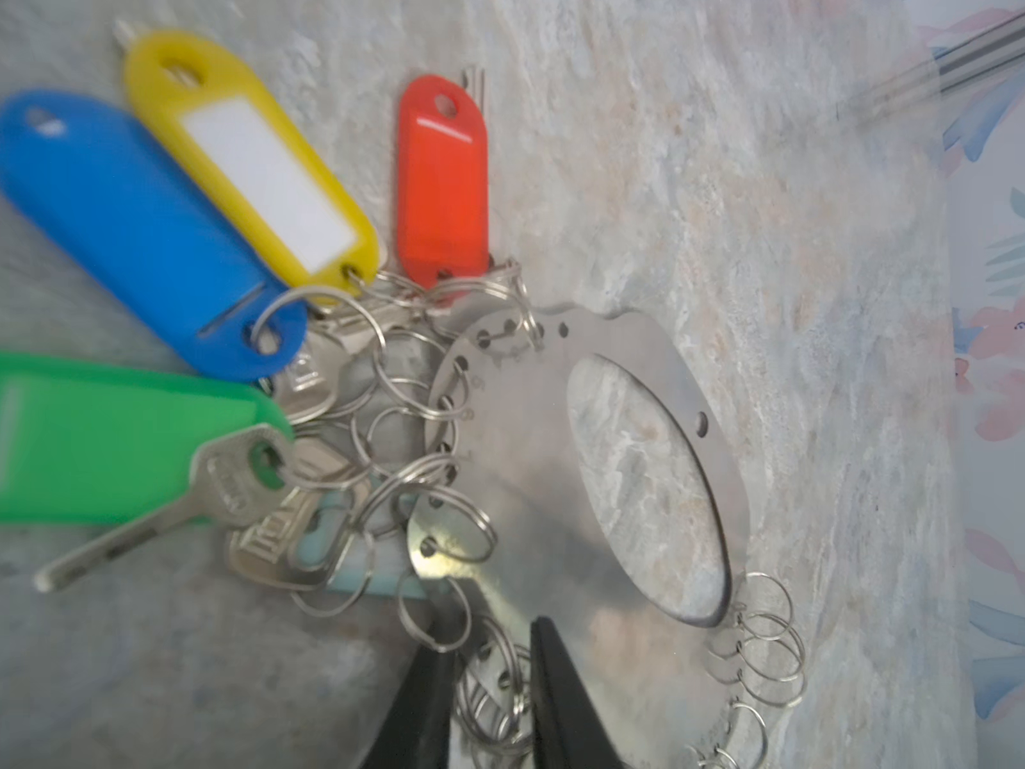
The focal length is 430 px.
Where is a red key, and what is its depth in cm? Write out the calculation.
Pixel: (444, 140)
Endpoints: (441, 77), (443, 276)
Size in pixels = √((443 - 441)² + (276 - 77)²) = 199 px
Physical size ≈ 4.4 cm
Distance from the camera = focal length × physical size / size in pixels = 430 × 4.4 / 199 = 9.5 cm
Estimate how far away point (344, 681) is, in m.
0.09
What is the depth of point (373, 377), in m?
0.09
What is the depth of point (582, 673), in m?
0.12
